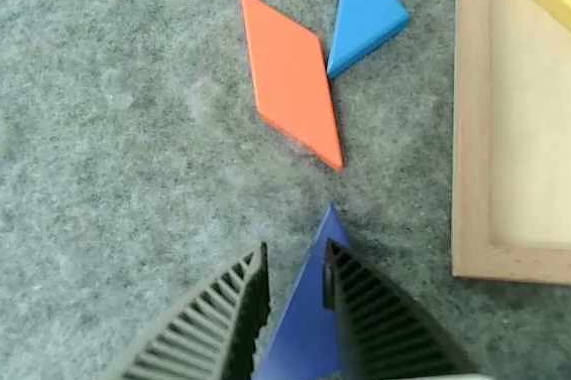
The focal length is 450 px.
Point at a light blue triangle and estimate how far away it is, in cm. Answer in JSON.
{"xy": [363, 18], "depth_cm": 15.7}
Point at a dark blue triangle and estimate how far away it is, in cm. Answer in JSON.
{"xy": [302, 341], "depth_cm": 13.7}
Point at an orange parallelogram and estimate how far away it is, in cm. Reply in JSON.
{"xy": [292, 79], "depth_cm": 15.6}
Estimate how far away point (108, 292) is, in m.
0.154
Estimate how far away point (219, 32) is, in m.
0.172
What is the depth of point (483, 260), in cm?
13.6
